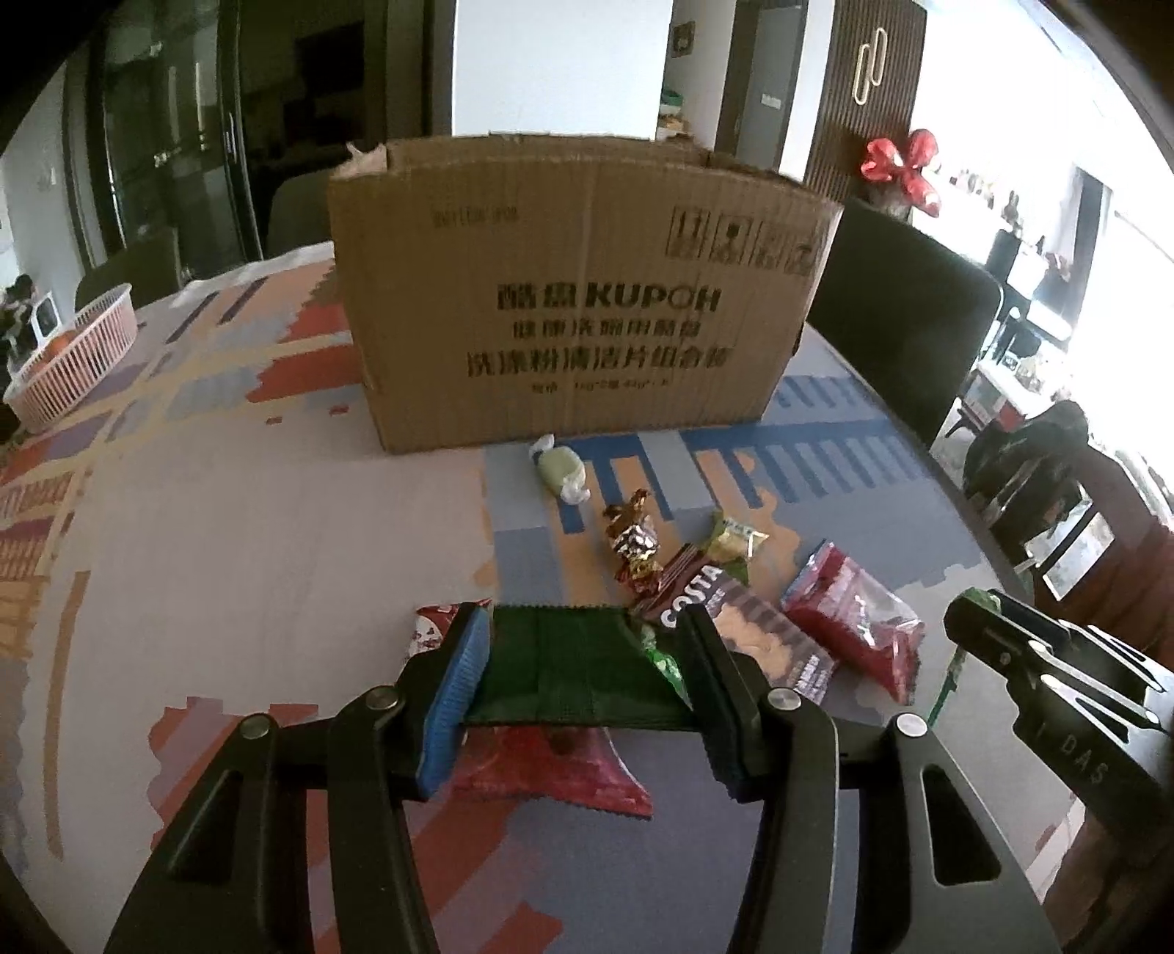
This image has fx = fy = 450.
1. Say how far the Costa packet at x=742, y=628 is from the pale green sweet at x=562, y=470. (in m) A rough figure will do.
About 0.11 metres apart.
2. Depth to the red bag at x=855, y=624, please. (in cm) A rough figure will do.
17 centimetres from the camera.
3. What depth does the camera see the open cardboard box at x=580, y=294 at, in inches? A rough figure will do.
Its depth is about 7 inches.
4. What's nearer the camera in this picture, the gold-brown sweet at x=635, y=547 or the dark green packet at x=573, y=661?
That would be the dark green packet.
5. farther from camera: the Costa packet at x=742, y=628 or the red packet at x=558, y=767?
I think the Costa packet.
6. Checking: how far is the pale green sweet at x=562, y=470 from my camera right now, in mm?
222 millimetres.
